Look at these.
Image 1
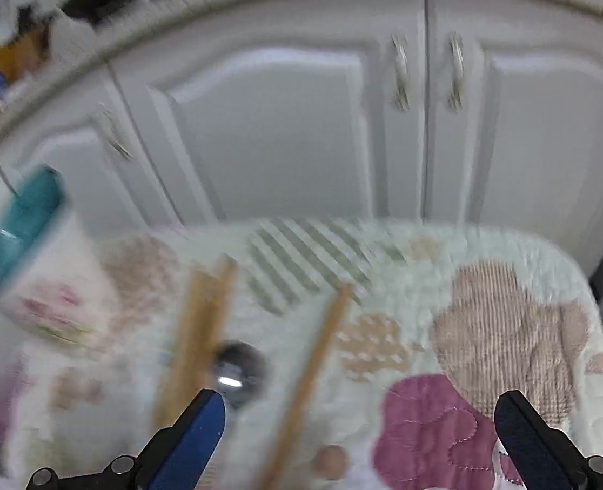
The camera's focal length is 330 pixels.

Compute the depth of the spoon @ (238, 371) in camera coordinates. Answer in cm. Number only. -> 19.3
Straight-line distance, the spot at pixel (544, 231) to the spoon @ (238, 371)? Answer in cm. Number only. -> 59.9
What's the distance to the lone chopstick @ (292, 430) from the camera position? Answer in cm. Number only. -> 17.4
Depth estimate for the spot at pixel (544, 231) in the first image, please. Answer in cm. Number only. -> 51.1
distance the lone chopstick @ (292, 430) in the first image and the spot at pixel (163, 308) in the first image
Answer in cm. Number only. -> 16.0
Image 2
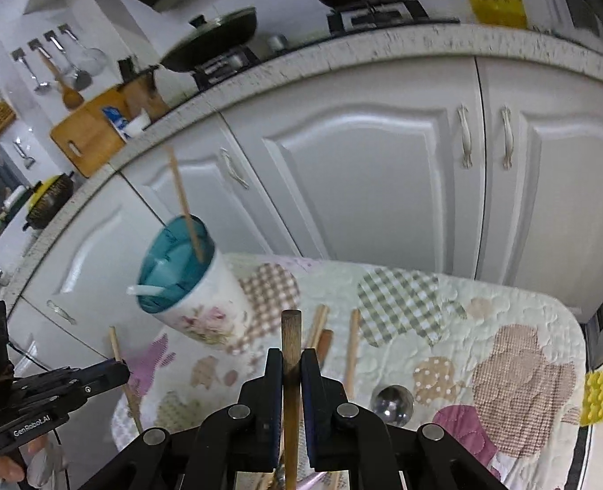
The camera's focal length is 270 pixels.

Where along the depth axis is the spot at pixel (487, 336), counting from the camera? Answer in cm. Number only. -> 21.8
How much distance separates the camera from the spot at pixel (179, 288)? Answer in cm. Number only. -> 31.1
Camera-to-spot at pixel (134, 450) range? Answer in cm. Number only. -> 5.0
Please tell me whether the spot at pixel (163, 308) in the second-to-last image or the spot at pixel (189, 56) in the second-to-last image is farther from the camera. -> spot at pixel (189, 56) in the second-to-last image
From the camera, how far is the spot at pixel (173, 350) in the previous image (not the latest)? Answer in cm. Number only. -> 23.5
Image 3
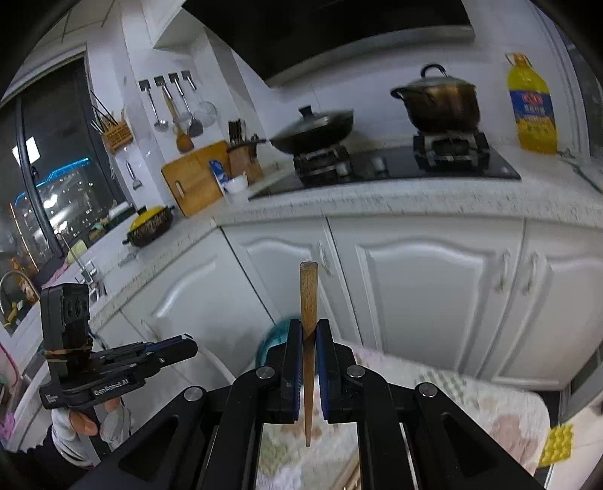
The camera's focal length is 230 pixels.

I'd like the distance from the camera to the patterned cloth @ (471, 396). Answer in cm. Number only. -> 26.4
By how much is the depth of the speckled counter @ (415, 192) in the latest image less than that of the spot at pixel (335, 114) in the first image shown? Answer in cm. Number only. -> 7.9
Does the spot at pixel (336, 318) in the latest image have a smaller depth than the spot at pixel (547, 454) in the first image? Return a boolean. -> false
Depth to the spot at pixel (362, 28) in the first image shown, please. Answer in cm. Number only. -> 34.6
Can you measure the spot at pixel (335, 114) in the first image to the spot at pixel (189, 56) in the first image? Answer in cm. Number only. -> 22.5
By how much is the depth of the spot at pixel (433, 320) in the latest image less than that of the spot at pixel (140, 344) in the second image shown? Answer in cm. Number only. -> 18.8
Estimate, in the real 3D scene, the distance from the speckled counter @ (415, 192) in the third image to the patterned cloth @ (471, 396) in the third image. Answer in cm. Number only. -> 36.6
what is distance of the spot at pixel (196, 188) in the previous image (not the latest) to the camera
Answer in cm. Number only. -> 65.2
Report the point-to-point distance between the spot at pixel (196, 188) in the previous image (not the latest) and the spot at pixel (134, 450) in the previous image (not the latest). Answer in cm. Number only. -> 67.1
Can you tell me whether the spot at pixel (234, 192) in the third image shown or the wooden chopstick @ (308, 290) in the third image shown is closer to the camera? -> wooden chopstick @ (308, 290) in the third image shown
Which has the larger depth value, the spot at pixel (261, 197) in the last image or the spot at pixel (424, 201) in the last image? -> spot at pixel (261, 197) in the last image
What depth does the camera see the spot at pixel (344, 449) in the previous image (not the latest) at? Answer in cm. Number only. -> 6.1
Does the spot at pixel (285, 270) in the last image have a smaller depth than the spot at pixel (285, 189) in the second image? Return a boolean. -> false
